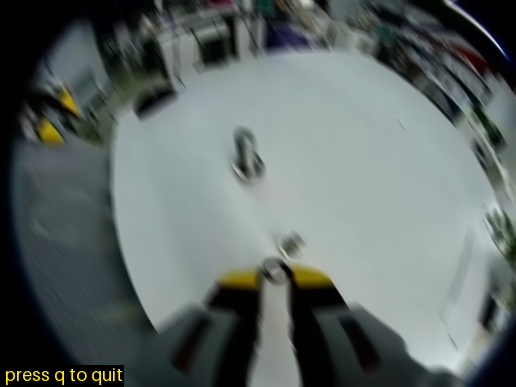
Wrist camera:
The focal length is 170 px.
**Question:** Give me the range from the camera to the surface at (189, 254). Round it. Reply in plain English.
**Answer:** The estimated depth of the surface at (189, 254) from the camera is 7 in.

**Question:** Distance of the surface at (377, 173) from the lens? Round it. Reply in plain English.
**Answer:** The scene depth at the surface at (377, 173) is 9 in.

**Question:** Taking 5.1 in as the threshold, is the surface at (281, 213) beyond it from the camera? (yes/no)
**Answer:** yes

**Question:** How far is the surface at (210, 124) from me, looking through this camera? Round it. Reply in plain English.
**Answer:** By my estimate, the surface at (210, 124) is 10 in from the camera.

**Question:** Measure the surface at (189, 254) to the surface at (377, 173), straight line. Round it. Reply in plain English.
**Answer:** The actual distance between the surface at (189, 254) and the surface at (377, 173) is close to 11 in.

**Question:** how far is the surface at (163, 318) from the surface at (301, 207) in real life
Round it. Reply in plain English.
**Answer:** A straight line from the surface at (301, 207) to the surface at (163, 318) would be 9 in long.

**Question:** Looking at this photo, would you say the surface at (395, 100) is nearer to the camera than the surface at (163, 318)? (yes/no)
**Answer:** no

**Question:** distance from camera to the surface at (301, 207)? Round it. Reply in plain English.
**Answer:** Relative to the camera, the surface at (301, 207) sits at a depth of 8 in.

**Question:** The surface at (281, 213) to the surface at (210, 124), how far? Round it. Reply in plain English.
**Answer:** The distance separating the surface at (281, 213) and the surface at (210, 124) is roughly 8 in.

